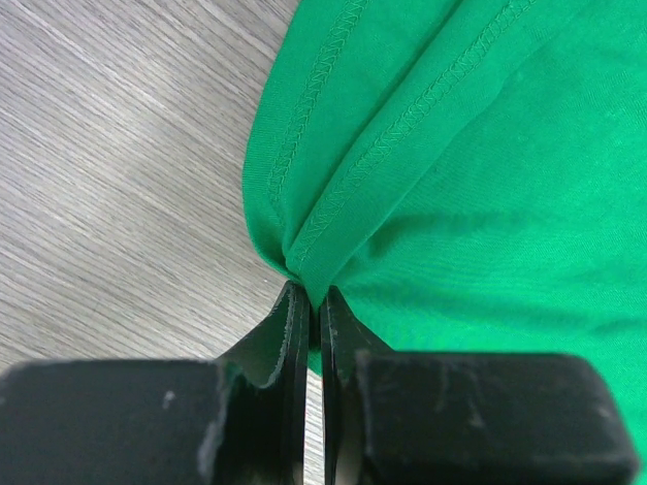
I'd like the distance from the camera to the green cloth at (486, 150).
That's 15 centimeters.

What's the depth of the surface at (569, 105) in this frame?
That's 15 centimeters.

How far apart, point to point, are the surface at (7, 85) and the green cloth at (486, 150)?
Best guess: 17 centimeters.

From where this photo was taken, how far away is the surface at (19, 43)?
The camera is 13 centimeters from the surface at (19, 43).

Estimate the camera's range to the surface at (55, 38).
It's 13 centimeters away.

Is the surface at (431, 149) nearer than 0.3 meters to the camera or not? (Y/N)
Y

